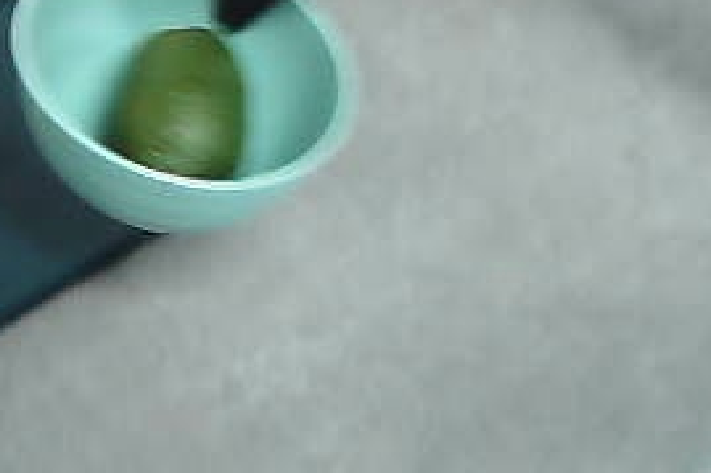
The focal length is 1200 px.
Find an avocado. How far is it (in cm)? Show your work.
Pixel: (181, 91)
Opposite edges: (117, 103), (244, 103)
Apparent span = 244 - 117 = 127 px
Real span: about 5.3 cm
Depth = focal length * real span / apparent span = 1200 * 5.3 / 127 = 50.1 cm
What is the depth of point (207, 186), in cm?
45.4
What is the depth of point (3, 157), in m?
0.524
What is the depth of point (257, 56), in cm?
52.5
